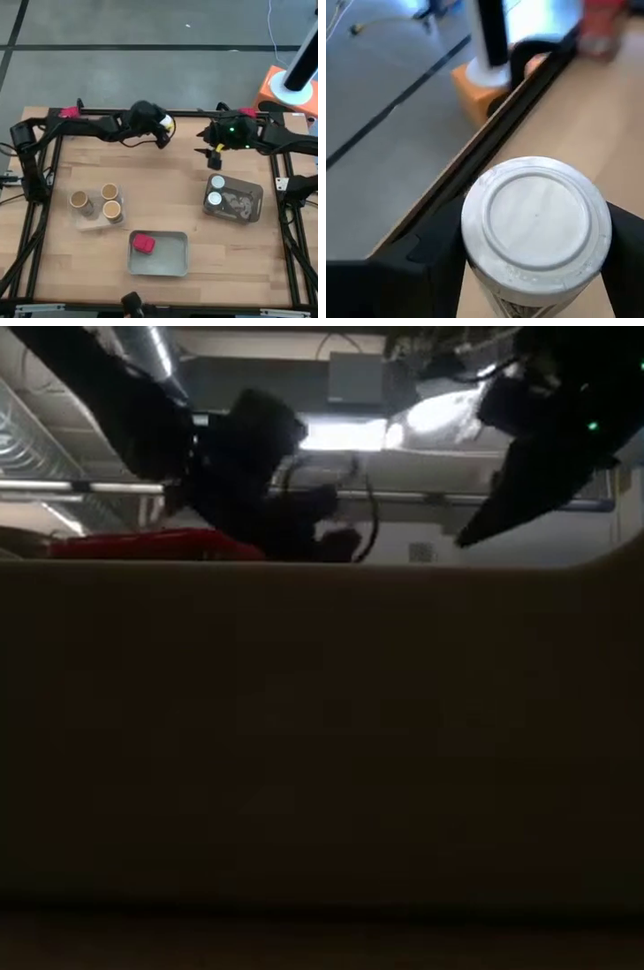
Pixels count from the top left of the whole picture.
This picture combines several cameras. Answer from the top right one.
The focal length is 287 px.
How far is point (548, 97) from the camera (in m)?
0.34
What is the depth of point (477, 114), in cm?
139.4
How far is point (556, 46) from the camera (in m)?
0.36
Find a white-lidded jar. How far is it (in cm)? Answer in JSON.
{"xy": [536, 221], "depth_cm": 8.2}
